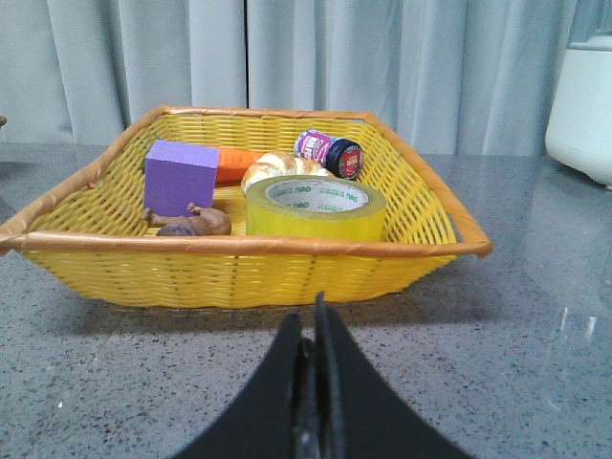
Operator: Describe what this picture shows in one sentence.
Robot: A yellow basket with a brown rim sits on a speckled grey surface, holding several colourful items, with dark gripper fingers in front of it.
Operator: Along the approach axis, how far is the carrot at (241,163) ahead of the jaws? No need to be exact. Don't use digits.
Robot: Forty-two centimetres
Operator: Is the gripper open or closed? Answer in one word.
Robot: Closed
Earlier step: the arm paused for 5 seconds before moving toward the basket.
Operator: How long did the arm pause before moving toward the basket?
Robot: The arm paused for 5 seconds.
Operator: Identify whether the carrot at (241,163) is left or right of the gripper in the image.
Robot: Left
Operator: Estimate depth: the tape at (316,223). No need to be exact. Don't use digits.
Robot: Thirty-two centimetres
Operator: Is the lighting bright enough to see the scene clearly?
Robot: Yes, bright and even
